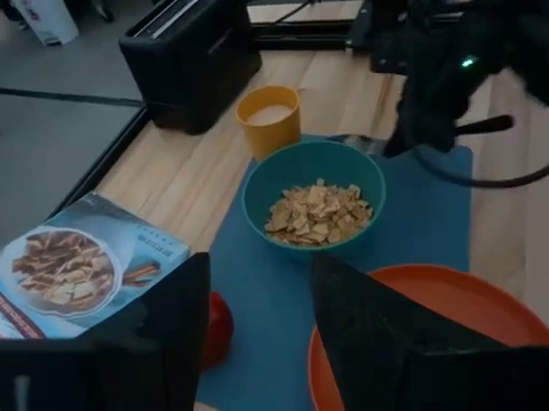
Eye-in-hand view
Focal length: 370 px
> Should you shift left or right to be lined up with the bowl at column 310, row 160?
right
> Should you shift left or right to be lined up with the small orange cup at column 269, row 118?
right
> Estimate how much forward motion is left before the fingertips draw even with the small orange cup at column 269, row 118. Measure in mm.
391 millimeters
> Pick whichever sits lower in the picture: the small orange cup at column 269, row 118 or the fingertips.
the fingertips
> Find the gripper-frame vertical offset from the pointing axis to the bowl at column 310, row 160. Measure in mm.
down 45 millimeters
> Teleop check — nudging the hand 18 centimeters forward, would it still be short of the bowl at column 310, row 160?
yes
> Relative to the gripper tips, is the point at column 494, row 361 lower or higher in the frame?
lower
